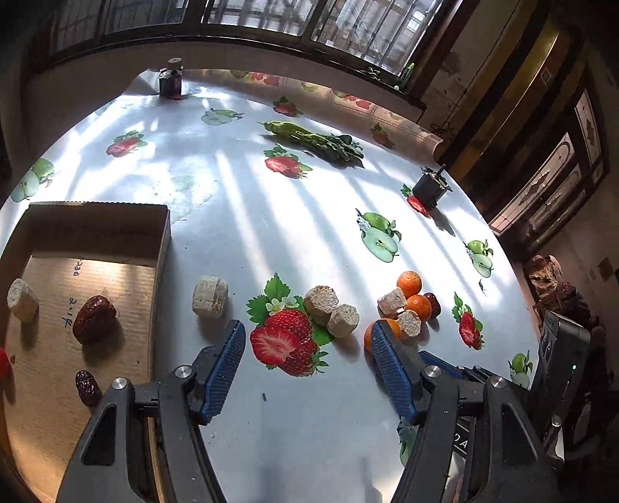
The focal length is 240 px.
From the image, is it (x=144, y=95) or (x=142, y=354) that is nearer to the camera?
(x=142, y=354)

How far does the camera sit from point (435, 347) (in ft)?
0.79

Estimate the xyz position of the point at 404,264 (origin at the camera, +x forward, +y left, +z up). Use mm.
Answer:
(301, -129, -5)

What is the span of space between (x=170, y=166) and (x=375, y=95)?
120.9 centimetres

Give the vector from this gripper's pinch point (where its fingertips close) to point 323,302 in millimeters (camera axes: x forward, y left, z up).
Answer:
(77, -13, -2)

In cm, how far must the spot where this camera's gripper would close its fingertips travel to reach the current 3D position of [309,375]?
7.8

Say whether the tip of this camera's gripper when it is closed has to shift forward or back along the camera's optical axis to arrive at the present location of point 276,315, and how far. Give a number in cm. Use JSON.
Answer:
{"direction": "forward", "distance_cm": 7.2}

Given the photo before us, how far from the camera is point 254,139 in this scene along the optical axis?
358mm

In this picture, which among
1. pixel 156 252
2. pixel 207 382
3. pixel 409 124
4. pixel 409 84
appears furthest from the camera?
pixel 409 84

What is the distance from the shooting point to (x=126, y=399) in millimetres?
53

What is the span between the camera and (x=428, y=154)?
622 mm

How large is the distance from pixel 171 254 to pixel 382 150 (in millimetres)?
527

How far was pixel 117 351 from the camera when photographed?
0.426 ft

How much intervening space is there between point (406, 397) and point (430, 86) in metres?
1.53

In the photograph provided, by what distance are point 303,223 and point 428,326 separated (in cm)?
19.7

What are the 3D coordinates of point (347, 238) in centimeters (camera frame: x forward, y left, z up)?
(29.0, -4.8, 2.8)

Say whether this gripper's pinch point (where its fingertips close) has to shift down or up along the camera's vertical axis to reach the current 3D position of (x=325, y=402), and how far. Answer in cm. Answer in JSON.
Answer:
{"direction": "down", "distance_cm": 8.1}

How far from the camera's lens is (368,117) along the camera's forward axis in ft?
1.79

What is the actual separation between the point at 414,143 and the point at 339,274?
1.886 ft

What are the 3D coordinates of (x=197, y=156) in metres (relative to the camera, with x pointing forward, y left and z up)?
(0.287, 0.157, 0.147)

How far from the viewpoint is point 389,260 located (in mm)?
295

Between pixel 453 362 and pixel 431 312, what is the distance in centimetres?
7.6

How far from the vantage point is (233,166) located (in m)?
0.30

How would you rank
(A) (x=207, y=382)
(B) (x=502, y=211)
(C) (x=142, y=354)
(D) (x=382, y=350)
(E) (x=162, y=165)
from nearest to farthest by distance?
(A) (x=207, y=382)
(D) (x=382, y=350)
(C) (x=142, y=354)
(E) (x=162, y=165)
(B) (x=502, y=211)

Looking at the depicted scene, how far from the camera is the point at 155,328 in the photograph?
156 mm

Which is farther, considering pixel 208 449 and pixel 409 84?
pixel 409 84

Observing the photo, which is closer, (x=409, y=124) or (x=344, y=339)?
(x=344, y=339)
